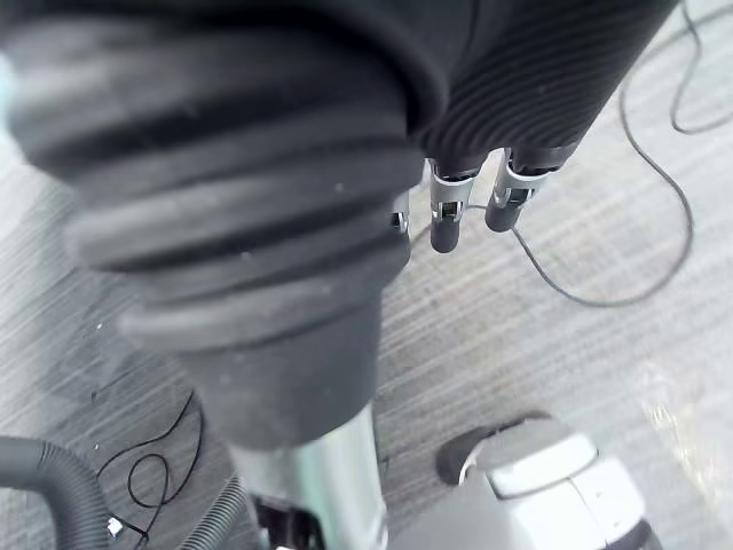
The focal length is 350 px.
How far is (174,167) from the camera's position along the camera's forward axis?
0.041m

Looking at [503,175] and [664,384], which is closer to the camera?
[503,175]

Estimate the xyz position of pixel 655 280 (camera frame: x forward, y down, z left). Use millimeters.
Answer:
(511, -11, -440)

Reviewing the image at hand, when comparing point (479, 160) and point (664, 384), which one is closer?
point (479, 160)

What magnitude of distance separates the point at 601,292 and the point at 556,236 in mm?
111

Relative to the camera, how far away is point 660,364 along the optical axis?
1.592 feet

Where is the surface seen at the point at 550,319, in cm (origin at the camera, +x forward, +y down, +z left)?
(54.3, 4.9, -30.2)

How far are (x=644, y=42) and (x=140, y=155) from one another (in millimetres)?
82

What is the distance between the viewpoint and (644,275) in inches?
20.32

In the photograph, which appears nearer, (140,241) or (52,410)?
(140,241)

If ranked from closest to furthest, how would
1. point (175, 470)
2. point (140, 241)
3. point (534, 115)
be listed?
1. point (140, 241)
2. point (534, 115)
3. point (175, 470)

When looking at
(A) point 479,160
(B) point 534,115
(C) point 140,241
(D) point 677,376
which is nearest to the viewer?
(C) point 140,241

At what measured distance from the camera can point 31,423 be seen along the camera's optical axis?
3.050 ft

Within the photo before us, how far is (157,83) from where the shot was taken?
3.6 centimetres

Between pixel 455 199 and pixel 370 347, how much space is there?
100 millimetres

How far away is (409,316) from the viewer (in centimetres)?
62.1

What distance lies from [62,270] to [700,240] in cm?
149.5

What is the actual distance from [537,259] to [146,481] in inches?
35.28

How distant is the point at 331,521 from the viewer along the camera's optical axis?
0.098 meters

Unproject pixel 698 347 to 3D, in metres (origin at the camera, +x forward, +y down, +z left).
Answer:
(0.475, 0.083, -0.472)

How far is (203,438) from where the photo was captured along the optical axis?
0.717 meters

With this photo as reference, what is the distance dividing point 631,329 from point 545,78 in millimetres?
582

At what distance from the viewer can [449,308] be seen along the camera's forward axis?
0.599m
